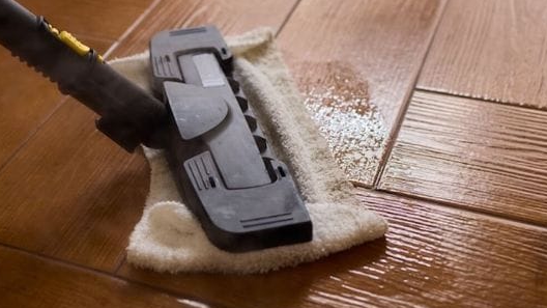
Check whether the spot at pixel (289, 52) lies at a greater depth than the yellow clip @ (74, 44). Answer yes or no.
Yes.
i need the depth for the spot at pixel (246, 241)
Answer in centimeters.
112.1 centimeters.
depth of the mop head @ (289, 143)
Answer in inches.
48.7 inches.
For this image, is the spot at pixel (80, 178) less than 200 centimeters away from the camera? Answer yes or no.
Yes.
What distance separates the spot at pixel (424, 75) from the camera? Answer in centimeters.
135.4 centimeters.
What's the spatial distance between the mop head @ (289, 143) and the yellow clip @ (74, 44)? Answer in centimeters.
23.2 centimeters.
